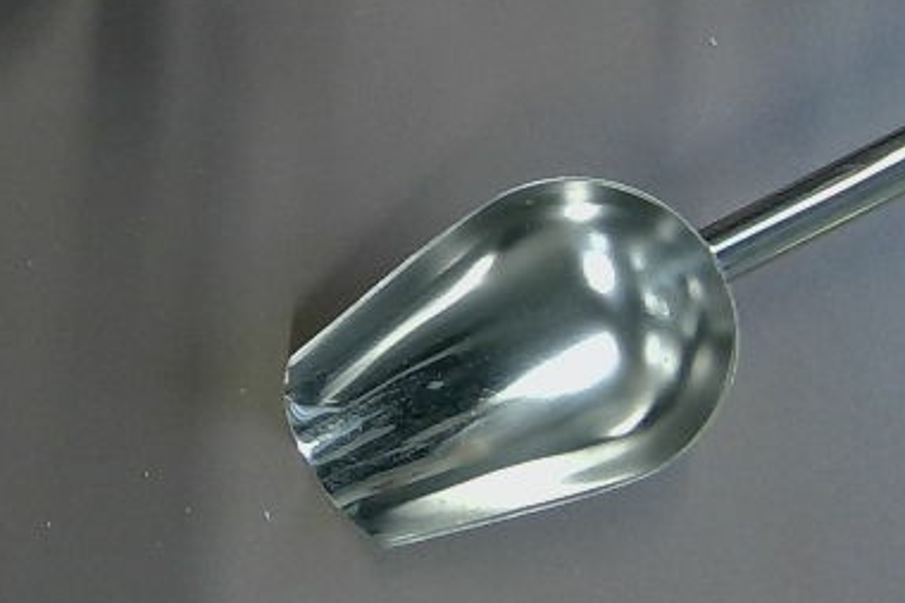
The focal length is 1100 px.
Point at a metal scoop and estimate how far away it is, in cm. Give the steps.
Location: (541, 358)
Opposite edges: (624, 186), (697, 433)
Size in the image = √((697 − 624)² + (433 − 186)²) = 258 px
True size ≈ 7.9 cm
Distance = focal length × true size / size in the image = 1100 × 7.9 / 258 = 33.7 cm
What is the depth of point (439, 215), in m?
0.383
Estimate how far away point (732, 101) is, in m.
0.383
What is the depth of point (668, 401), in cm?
34.7
